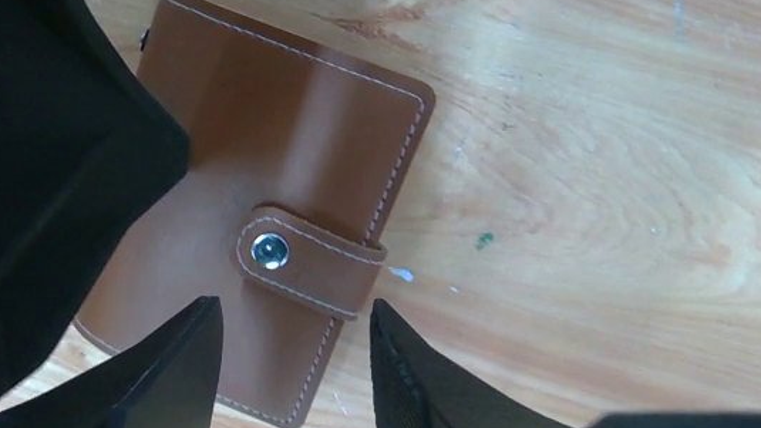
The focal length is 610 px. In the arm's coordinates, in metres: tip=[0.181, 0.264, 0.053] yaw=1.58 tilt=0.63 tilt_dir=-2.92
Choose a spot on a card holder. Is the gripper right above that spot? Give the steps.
Card holder: at (305, 120)
Going straight down, the gripper lands at: (299, 297)
Gap right in the picture ≈ 0.001 m
Gap up in the picture ≈ 0.046 m
Picture right, in the arm's axes = (cos(yaw), sin(yaw)) = (cos(1.58), sin(1.58)) = (-0.009, 1.000)
Picture up, in the arm's axes = (-sin(yaw), cos(yaw)) = (-1.000, -0.009)
Move = gap right * picture right + gap up * picture up = 0.001 * (-0.009, 1.000) + 0.046 * (-1.000, -0.009) = (-0.046, 0.001) m
Target = tip + move = (0.181, 0.264) + (-0.046, 0.001) = (0.135, 0.265) m
Distance to move = sqrt((-0.046)^2 + 0.001^2) = 0.046 m
Lined up (within 0.02 m)? 0.046 >= 0.02, so no
